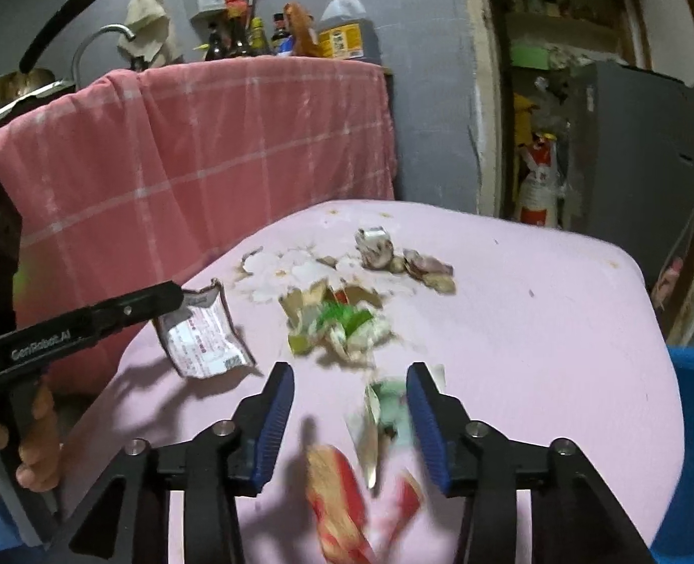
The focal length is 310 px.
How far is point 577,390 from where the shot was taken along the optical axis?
0.422 ft

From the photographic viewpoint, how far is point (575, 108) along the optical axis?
87.3 cm

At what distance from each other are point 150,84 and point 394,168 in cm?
59.6

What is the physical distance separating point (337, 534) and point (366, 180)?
2.038 ft

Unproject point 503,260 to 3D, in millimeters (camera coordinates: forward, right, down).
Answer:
(260, 146, -20)

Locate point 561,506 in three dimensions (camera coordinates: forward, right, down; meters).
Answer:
(0.042, 0.049, 0.050)

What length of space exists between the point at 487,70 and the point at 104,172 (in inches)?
29.34

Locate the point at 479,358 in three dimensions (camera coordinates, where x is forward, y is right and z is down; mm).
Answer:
(164, 77, 44)

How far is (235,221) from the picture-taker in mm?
393

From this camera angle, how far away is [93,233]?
22.5 centimetres

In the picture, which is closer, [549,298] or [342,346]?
[342,346]

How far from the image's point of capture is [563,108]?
3.510ft

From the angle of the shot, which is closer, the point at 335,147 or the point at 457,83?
the point at 335,147

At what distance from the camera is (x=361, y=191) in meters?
0.619

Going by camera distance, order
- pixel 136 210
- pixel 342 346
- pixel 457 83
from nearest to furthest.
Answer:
pixel 342 346 → pixel 136 210 → pixel 457 83

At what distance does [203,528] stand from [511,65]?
1866 millimetres

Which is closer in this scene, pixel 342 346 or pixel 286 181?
pixel 342 346

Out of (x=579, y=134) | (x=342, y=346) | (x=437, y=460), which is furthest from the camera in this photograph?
(x=579, y=134)

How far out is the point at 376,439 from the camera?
0.129m

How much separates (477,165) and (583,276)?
1.782 feet

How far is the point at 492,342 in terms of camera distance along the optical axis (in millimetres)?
175

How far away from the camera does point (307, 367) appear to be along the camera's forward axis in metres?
0.175

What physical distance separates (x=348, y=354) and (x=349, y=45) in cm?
72.6
